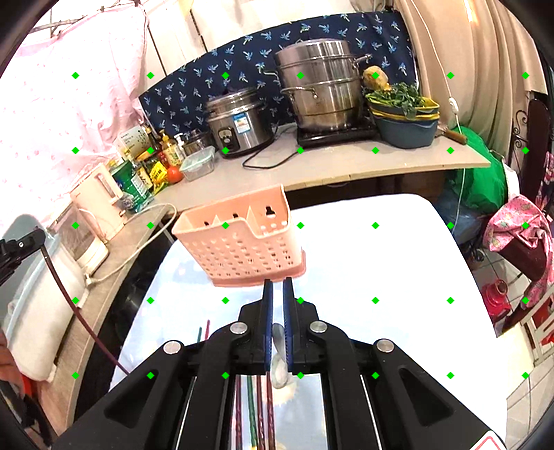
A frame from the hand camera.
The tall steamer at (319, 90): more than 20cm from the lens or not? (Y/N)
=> Y
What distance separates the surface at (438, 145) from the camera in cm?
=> 51.1cm
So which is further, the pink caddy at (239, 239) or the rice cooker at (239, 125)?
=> The rice cooker
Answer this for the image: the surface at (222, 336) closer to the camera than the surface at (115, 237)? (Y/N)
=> Y
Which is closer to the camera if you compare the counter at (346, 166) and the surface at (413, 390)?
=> The surface at (413, 390)
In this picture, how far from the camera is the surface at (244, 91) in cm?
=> 67.3cm
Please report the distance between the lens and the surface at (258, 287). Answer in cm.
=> 36.7cm
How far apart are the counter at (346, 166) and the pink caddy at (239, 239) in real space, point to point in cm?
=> 38.1cm
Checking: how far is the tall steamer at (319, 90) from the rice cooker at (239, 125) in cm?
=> 32.5cm
